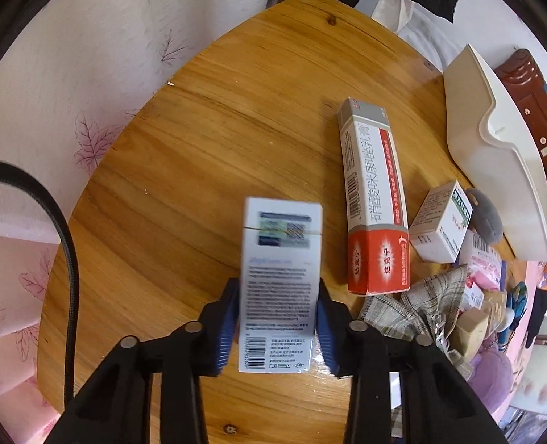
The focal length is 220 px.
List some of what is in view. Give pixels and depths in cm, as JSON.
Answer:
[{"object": "red-and-white tube box", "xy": [375, 199], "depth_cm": 13.0}, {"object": "small white-green box", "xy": [440, 223], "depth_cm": 13.9}, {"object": "white medicine box", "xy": [279, 272], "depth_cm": 10.7}]

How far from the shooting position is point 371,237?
0.125 metres

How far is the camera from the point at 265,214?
11.0 cm

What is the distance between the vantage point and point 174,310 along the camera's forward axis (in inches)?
4.67

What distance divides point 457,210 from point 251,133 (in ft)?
0.605

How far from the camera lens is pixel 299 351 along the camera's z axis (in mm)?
102

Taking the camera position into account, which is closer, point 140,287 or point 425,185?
point 140,287

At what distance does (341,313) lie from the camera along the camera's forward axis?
3.54 inches

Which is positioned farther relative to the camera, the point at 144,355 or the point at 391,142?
the point at 391,142

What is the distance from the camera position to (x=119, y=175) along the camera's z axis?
4.84 inches

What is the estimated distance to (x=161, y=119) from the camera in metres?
0.133

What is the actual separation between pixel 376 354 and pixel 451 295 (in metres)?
0.161

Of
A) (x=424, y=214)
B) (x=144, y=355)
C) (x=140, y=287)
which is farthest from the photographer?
(x=424, y=214)

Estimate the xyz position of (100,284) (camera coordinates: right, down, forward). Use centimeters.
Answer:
(-11.5, 4.0, 11.0)

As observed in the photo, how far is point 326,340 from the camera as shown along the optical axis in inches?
3.24

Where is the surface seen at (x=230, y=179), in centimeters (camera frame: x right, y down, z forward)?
(-2.7, -2.7, 13.7)

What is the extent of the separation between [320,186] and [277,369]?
0.119m

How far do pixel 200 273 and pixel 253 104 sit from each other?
124 mm
